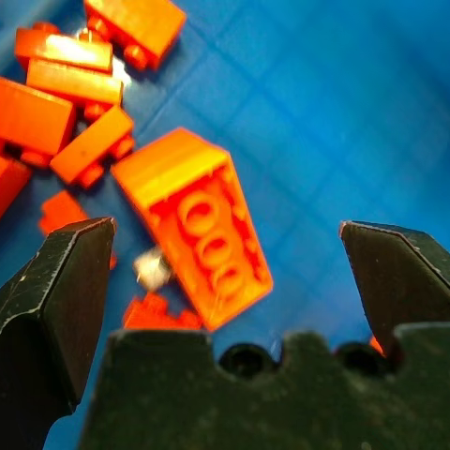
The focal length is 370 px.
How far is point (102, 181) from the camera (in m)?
0.150
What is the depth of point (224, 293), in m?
0.139
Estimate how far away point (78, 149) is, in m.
0.128
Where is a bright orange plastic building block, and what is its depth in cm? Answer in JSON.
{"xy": [181, 183], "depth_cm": 11.7}
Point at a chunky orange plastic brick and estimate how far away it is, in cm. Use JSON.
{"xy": [82, 52], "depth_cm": 12.6}
